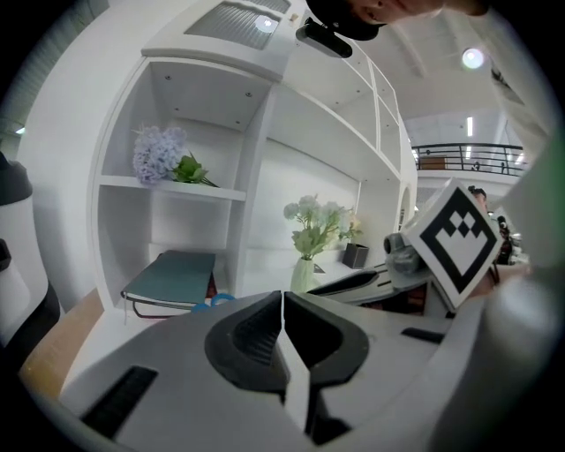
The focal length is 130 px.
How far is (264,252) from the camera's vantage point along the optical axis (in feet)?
1.668

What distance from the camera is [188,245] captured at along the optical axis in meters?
0.390

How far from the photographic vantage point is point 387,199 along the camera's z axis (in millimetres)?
592

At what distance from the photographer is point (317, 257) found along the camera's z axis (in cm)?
64.1

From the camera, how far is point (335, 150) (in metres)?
0.446

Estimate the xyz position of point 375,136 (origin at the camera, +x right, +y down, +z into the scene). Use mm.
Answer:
(344, -332, 381)

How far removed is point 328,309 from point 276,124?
466mm

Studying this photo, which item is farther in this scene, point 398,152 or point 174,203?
point 398,152

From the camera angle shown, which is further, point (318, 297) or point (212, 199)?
point (212, 199)

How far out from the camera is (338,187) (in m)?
0.657

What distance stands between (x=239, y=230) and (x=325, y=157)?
503mm

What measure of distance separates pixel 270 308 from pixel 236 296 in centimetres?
19.3

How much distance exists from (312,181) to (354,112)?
38.4 centimetres

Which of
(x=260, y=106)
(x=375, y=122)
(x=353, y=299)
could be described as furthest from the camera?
(x=375, y=122)

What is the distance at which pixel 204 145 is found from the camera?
1.154ft

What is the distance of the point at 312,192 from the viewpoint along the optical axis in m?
0.587

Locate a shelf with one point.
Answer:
[185,187]

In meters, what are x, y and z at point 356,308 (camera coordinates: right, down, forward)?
(0.046, 0.052, 0.069)
